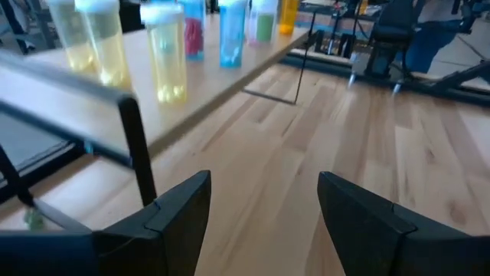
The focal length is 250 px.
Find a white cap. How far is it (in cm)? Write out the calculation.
Location: (157, 12)
Endpoints: (140, 14), (183, 12)
Size in pixels = √((183 − 140)² + (14 − 12)²) = 43 px
Real size ≈ 2.5 cm
Depth = focal length × real size / size in pixels = 250 × 2.5 / 43 = 14.5 cm
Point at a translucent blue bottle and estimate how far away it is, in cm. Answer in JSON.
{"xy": [227, 12], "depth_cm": 22.5}
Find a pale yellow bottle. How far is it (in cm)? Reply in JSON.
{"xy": [99, 11], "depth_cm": 16.3}
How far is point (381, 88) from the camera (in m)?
0.626
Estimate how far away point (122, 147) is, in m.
0.133
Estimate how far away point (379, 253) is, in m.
0.067
